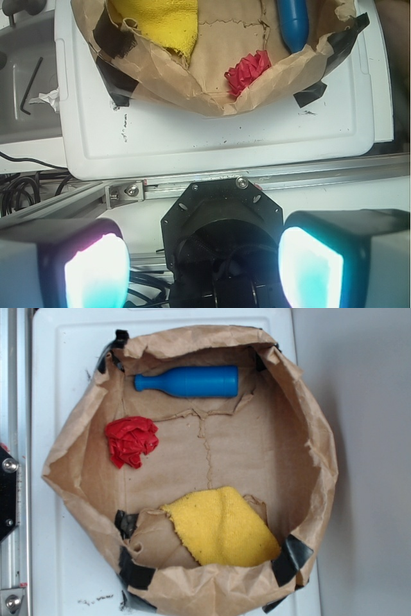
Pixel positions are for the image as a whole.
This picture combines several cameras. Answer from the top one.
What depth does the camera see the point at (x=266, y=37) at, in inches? 9.9
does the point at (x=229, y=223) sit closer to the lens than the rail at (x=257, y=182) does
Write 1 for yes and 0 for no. 1
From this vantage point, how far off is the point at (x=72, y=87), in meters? 0.261
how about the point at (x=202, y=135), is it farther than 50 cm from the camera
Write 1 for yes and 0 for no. 0
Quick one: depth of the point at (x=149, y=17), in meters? 0.238
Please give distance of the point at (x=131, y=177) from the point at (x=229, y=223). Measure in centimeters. 14.1
